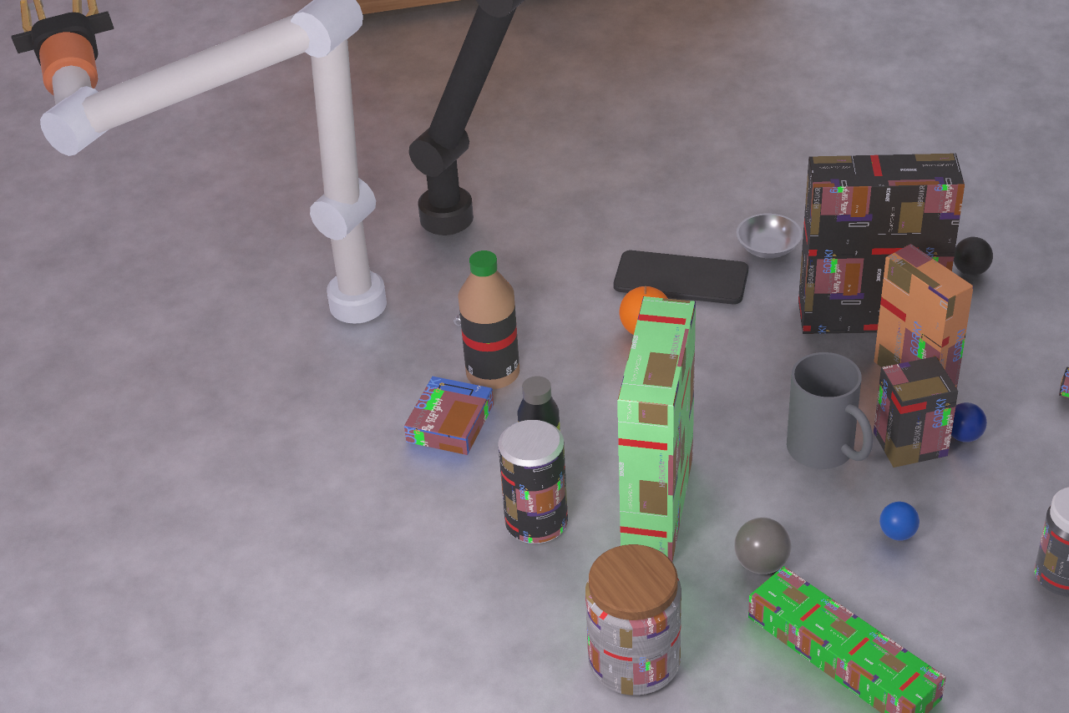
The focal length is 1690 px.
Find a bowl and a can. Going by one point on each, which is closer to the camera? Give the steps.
Bowl: at (768, 235), depth ≈ 210.8 cm
Can: at (534, 481), depth ≈ 168.3 cm
Compare the depths: 168.3 < 210.8
Answer: can
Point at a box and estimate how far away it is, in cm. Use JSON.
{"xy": [656, 423], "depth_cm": 159.1}
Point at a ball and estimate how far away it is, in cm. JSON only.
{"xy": [968, 422], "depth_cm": 180.0}
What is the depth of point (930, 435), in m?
1.785
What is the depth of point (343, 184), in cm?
190.0
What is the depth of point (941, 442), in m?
1.797
